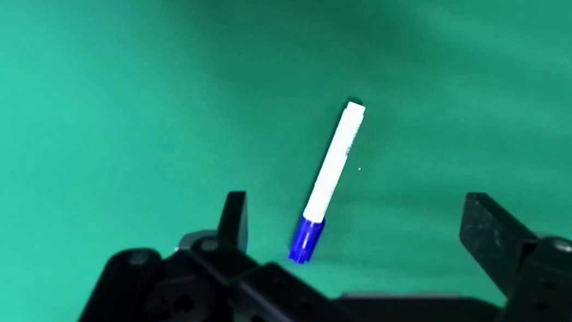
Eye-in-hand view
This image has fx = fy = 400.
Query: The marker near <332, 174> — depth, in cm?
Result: 30.6 centimeters, roughly.
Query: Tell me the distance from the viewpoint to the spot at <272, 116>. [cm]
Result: Looks like 30.5 centimeters.
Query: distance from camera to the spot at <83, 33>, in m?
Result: Its depth is about 0.290 meters.
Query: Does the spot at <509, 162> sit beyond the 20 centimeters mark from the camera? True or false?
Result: True.
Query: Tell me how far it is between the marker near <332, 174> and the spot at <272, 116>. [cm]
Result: Estimated: 6.3 centimeters.
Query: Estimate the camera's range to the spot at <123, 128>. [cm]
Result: Looks like 30.5 centimeters.
